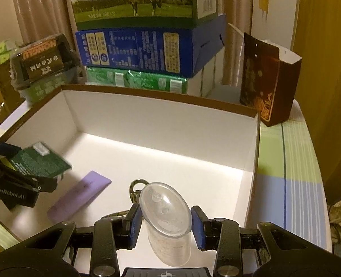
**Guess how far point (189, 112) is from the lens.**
Roughly 29.4 centimetres from the viewpoint.

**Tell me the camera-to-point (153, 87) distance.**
That's 40.2 centimetres.

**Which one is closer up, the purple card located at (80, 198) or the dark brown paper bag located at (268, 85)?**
That's the purple card.

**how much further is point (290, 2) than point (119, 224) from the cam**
Just about 29.6 centimetres.

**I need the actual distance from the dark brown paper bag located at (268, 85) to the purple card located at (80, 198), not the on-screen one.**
approx 38.0 centimetres

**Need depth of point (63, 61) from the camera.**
Around 50.5 centimetres.

